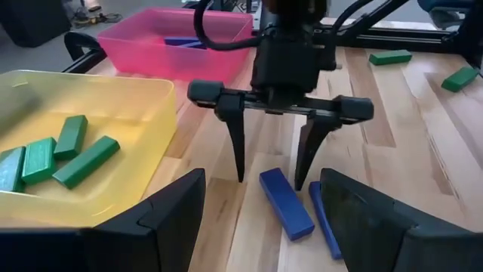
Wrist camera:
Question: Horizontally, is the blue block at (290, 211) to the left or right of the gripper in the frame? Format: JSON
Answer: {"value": "right"}

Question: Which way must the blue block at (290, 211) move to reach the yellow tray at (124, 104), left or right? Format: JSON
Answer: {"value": "left"}

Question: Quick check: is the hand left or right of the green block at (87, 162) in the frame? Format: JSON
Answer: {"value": "right"}

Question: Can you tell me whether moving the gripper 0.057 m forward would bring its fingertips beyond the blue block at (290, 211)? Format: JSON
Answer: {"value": false}

